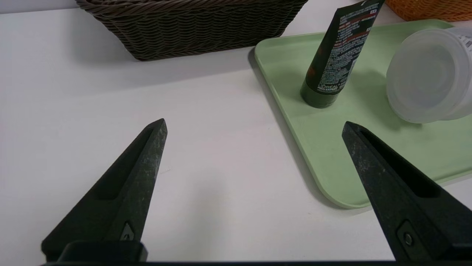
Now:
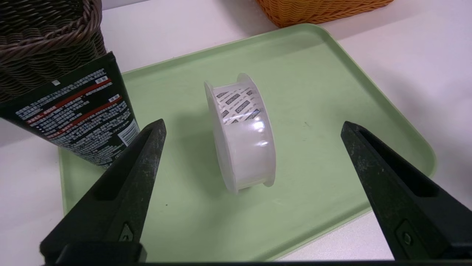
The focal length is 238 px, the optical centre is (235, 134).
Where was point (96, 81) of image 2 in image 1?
[371, 11]
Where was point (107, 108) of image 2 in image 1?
[362, 36]
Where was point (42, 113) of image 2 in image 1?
[345, 24]
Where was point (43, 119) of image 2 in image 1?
[343, 29]
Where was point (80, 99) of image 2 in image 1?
[358, 22]
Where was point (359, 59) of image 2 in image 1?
out of view
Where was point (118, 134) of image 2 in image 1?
[353, 61]
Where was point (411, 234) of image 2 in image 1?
on the gripper
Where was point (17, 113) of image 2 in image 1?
[340, 18]
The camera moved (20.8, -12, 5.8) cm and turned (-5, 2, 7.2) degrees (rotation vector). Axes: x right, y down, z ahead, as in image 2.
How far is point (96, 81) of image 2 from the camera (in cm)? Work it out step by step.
Match in image 1: (371, 11)
Lens distortion: small
With the camera's turn undone = (371, 11) rotated by (5, -2, -7.2) degrees = (349, -30)
Disparity in x = 349 − 96 = 253 px
Pixels from centre = 349 − 235 = 114 px
Depth = (focal length × move right − pixels from centre × move ahead) / disparity = (238 × 20.8 − 114 × 5.8) / 253 = (4950.4 − 661.2) / 253 = 4289.2 / 253 = 17.0 cm
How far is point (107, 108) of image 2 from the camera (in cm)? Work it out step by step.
Match in image 1: (362, 36)
Lens distortion: small
With the camera's turn undone = (362, 36) rotated by (5, -2, -7.2) degrees = (342, -3)
Disparity in x = 342 − 107 = 235 px
Pixels from centre = 342 − 235 = 107 px
Depth = (focal length × move right − pixels from centre × move ahead) / disparity = (238 × 20.8 − 107 × 5.8) / 235 = (4950.4 − 620.6) / 235 = 4329.8 / 235 = 18.4 cm
